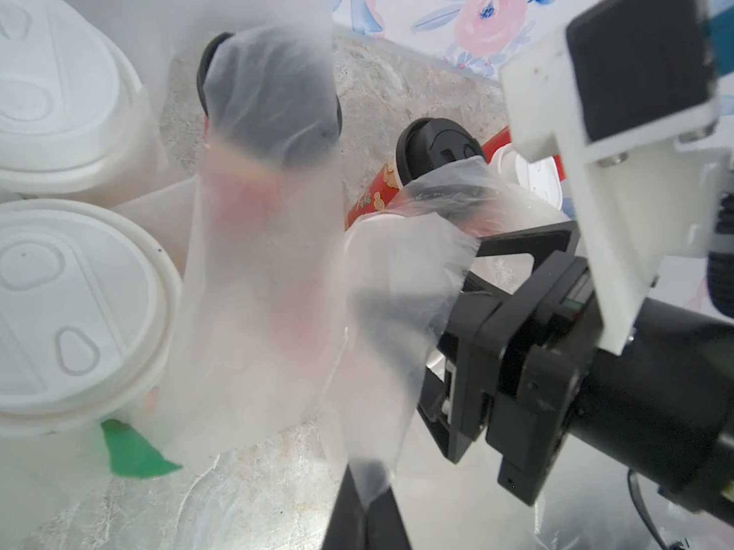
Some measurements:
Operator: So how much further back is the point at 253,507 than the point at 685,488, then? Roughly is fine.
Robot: 8 inches
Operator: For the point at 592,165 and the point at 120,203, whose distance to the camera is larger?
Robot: the point at 120,203
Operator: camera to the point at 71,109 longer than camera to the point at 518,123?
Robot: yep
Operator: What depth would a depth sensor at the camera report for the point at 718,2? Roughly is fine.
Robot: 3 inches
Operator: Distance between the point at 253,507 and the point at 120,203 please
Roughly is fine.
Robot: 10 inches
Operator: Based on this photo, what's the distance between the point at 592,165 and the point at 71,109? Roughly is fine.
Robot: 8 inches
